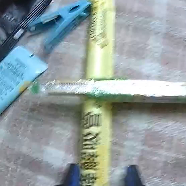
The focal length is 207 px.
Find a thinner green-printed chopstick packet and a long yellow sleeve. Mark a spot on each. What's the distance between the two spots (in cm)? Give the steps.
Thinner green-printed chopstick packet: pixel (162, 91), depth ≈ 12.4 cm
Long yellow sleeve: pixel (95, 134), depth ≈ 12.4 cm
Difference in the image plane ≈ 4.9 cm
Depth difference = 12.4 − 12.4 = 0.0 cm
Straight-line distance = √(difference in the image plane² + depth difference²) = √(4.9² + 0.0²) = 4.9 cm
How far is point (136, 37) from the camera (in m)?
0.150
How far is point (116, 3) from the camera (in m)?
0.160
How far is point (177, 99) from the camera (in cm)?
12.8
